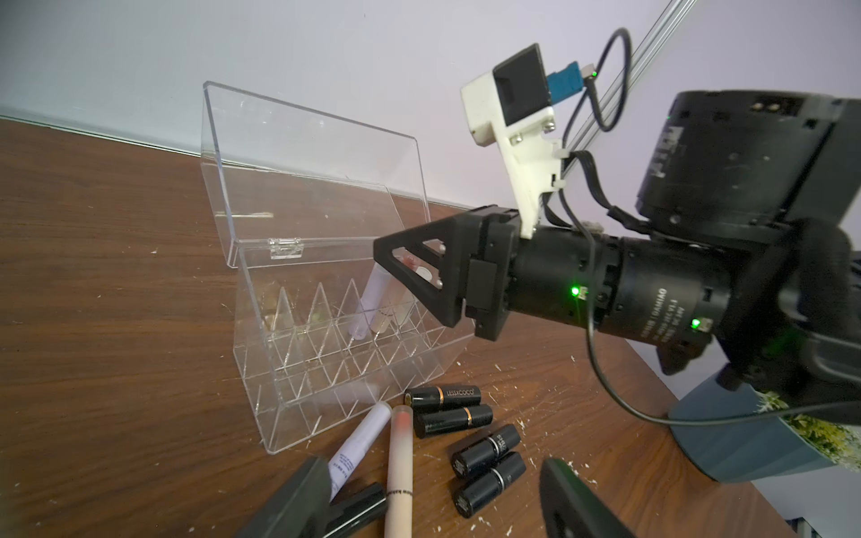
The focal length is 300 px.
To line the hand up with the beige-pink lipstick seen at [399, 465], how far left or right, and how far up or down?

left: 2.3 centimetres, then down: 12.2 centimetres

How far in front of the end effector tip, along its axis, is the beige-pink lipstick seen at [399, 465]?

roughly 8.5 centimetres

